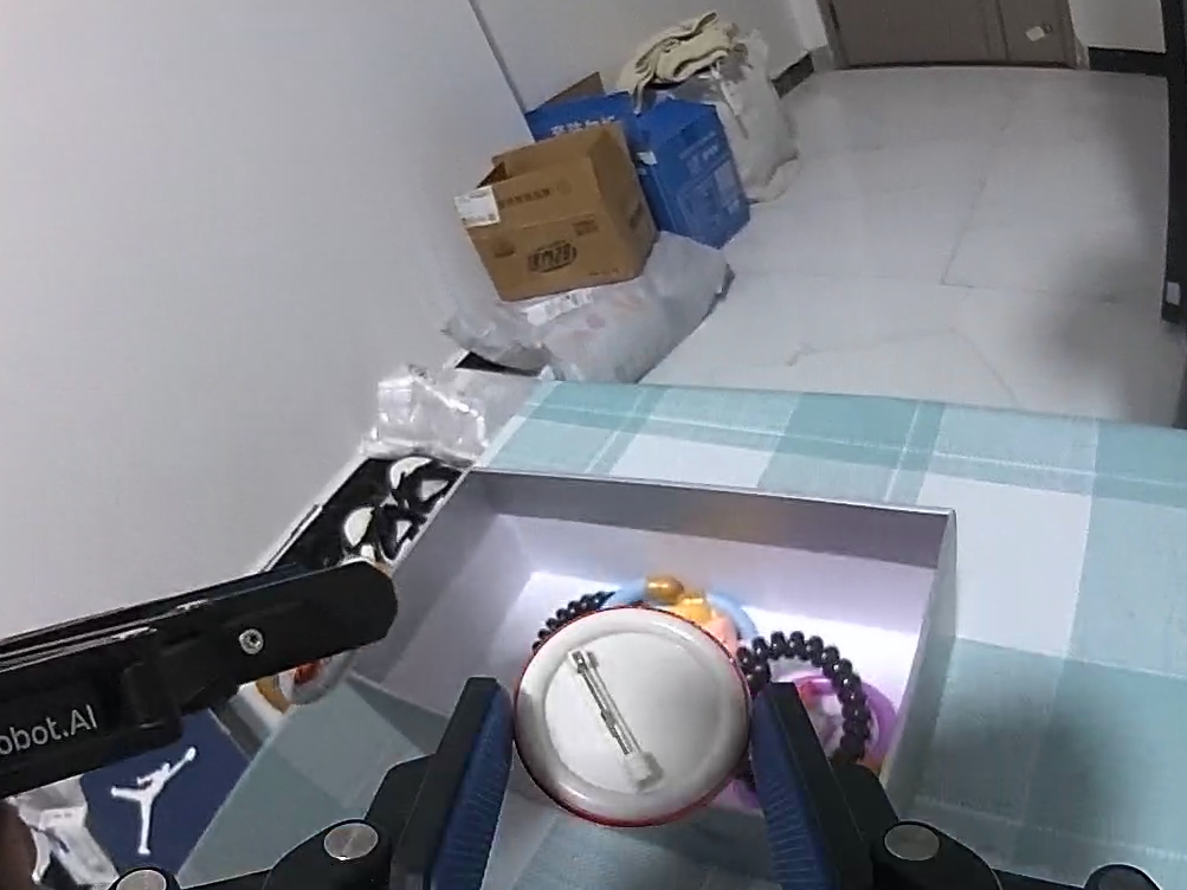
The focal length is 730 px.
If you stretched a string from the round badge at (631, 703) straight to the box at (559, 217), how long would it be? Somewhere around 108.8 centimeters.
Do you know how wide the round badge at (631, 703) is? roughly 3.8 centimeters
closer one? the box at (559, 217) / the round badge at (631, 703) It's the round badge.
